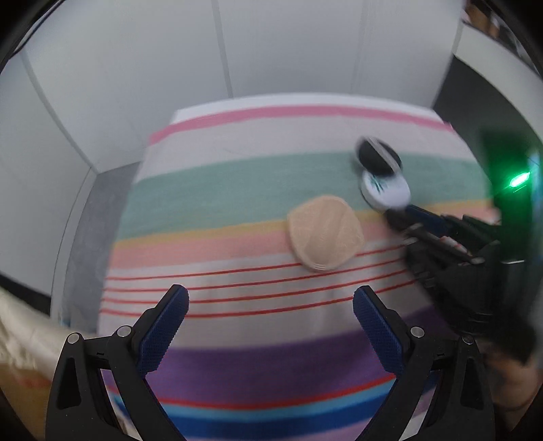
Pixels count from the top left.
Q1. In this image, which is closer: the point at (179, 333) or the point at (156, 185)? Reply in plain English.
A1. Looking at the point at (179, 333) and the point at (156, 185), what sits nearer the lens is the point at (179, 333).

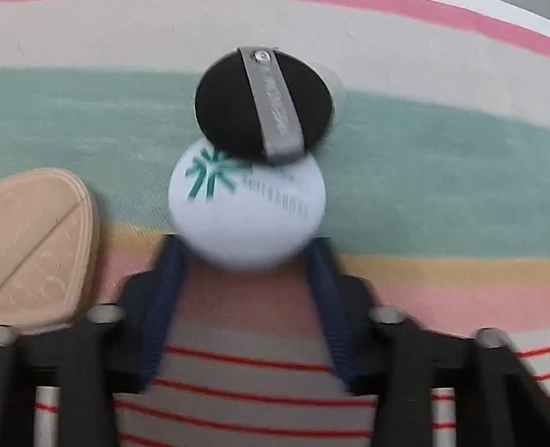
Q2. In this image, which is closer: the point at (17, 9) or the point at (465, 145)? Reply in plain English.
A2. Looking at the point at (17, 9) and the point at (465, 145), what sits nearer the lens is the point at (465, 145).

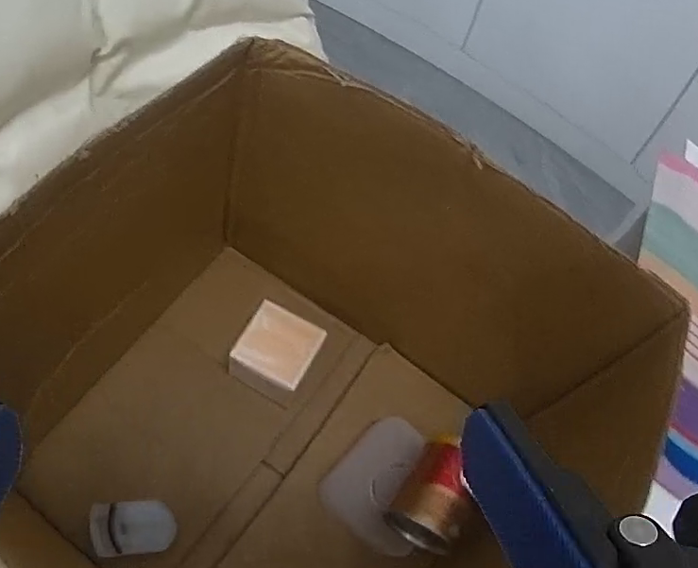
Q3. In this image, which is closer: the point at (472, 60) or the point at (458, 362)? Reply in plain English.
A3. Looking at the point at (472, 60) and the point at (458, 362), what sits nearer the lens is the point at (458, 362).

